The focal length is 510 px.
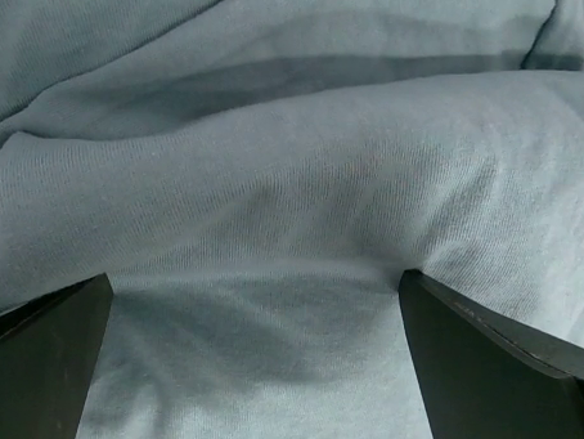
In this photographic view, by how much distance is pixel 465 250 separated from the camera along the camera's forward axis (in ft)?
0.466

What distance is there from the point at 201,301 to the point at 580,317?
0.138m

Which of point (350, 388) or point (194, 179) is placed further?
point (350, 388)

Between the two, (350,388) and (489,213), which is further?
(350,388)

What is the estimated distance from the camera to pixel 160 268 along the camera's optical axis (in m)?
0.124

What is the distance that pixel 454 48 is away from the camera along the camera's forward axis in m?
0.154

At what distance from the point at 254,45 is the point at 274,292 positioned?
6.9 cm

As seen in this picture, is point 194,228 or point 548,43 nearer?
point 194,228

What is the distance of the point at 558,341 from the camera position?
0.313 ft

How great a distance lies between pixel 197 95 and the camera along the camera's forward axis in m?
0.127

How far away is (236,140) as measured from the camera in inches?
4.59

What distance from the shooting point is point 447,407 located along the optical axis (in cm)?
11.6

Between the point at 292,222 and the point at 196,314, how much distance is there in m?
0.044

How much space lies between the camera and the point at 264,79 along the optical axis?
13.3 cm

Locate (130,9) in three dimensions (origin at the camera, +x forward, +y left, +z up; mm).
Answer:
(114, 37, 49)

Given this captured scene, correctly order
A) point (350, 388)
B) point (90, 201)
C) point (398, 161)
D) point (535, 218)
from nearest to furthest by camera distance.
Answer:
point (90, 201)
point (398, 161)
point (535, 218)
point (350, 388)

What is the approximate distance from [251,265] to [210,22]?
0.060 m

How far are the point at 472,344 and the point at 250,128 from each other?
0.222 ft

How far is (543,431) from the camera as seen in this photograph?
0.078 meters

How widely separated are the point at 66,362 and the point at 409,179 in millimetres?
93

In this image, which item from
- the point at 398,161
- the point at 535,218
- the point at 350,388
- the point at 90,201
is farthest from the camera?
the point at 350,388

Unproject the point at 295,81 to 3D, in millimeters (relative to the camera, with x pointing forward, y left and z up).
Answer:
(137, -1, 37)

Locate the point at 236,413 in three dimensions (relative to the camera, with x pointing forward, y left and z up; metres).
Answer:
(0.157, 0.018, -0.061)
